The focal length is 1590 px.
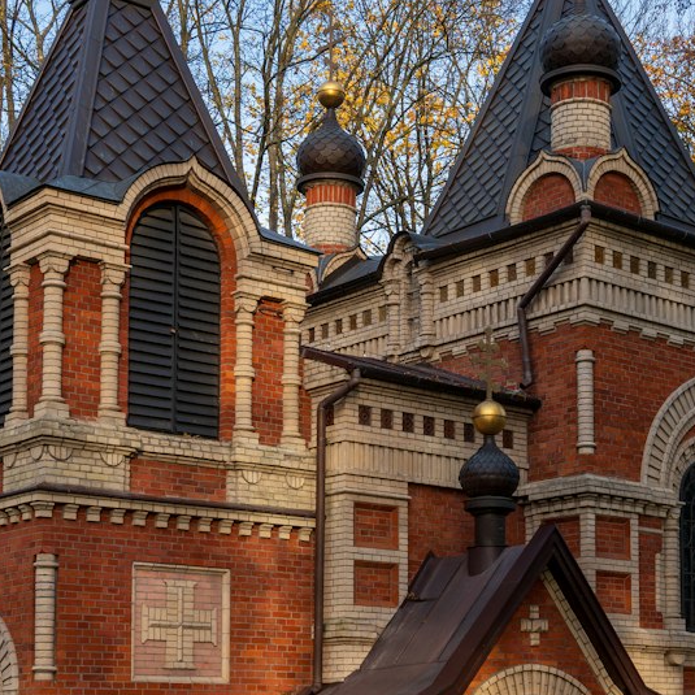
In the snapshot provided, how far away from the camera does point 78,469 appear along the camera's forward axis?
13.3m

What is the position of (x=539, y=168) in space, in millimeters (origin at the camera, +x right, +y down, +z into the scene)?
(1963, -1831, 16162)

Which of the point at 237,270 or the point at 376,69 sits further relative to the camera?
the point at 376,69

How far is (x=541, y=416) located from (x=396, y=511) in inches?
73.2

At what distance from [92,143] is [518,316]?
4447 mm

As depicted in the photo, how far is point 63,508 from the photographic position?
13072mm

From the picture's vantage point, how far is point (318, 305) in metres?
18.4

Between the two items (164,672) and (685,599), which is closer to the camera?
(164,672)

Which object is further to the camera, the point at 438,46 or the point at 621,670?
the point at 438,46

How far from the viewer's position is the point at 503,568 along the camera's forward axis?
44.8ft

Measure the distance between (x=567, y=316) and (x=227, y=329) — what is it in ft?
10.8

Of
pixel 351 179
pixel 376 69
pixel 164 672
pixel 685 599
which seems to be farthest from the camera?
pixel 376 69

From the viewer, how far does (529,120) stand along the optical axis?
717 inches

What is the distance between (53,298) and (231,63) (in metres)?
11.5

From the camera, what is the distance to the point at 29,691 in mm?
12866

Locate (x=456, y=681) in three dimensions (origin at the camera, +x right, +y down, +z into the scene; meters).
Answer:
(0.88, 2.69, 12.79)

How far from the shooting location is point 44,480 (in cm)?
1309

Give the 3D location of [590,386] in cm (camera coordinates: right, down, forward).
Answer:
(232, 37, 1510)

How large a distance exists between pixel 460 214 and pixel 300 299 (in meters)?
3.89

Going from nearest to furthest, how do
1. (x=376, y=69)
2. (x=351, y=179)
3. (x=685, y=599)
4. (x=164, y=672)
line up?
1. (x=164, y=672)
2. (x=685, y=599)
3. (x=351, y=179)
4. (x=376, y=69)

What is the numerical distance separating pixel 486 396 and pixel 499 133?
507cm

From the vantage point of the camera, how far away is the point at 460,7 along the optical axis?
26.4 m

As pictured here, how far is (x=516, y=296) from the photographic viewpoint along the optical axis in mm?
15926
